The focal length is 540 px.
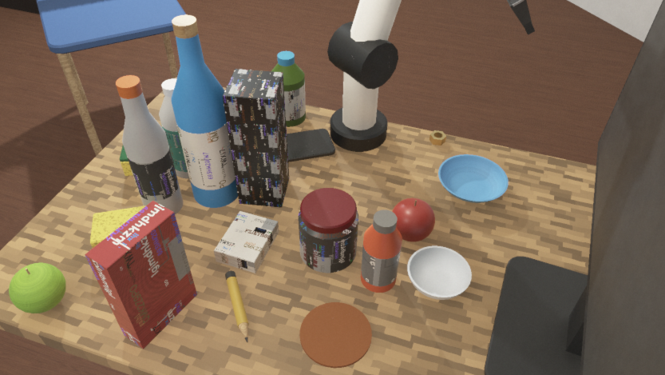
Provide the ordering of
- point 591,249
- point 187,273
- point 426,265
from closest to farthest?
1. point 591,249
2. point 187,273
3. point 426,265

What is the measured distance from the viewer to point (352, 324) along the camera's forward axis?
704 millimetres

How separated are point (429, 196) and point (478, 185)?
0.290 feet

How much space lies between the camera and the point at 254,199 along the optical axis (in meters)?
0.854

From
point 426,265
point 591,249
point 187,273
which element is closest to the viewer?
point 591,249

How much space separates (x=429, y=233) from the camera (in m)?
0.794

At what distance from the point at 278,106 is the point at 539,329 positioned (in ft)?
1.509

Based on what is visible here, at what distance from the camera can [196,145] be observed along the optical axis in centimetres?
77.0

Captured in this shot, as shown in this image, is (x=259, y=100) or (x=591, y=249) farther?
(x=259, y=100)

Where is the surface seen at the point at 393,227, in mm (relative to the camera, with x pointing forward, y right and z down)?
(673, 77, 50)

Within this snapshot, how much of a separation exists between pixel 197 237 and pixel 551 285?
519mm

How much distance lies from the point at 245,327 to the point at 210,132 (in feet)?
0.896

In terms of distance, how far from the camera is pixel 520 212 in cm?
86.0

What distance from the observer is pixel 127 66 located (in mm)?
2424

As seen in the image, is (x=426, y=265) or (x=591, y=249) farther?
(x=426, y=265)

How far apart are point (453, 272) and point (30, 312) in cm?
56.6

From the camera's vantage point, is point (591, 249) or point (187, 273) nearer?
point (591, 249)

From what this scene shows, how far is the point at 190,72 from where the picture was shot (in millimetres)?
711

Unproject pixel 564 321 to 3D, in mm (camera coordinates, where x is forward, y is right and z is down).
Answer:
(703, 305, 177)

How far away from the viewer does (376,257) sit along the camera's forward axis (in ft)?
2.274

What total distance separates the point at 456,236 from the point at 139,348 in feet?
1.558

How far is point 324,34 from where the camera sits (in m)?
2.661

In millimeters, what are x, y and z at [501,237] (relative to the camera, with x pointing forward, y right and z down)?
(820, 260, 77)
